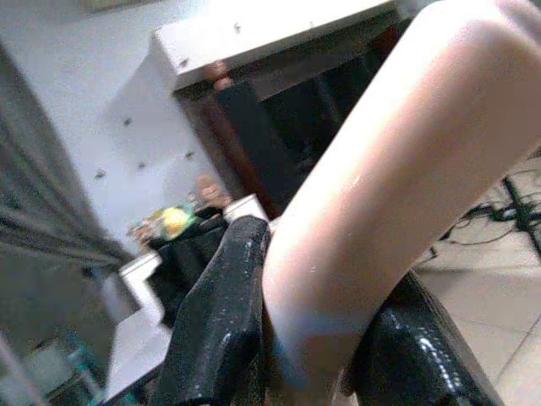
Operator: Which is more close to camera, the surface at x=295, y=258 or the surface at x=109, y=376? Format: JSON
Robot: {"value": "surface at x=295, y=258"}
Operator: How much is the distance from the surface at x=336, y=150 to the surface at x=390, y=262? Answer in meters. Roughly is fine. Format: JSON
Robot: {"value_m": 0.02}
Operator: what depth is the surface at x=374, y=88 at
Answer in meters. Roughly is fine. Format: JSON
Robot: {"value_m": 0.06}
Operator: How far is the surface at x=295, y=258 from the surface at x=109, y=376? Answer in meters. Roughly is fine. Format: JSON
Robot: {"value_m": 1.01}
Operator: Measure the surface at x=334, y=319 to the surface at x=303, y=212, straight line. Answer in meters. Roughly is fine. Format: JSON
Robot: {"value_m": 0.02}
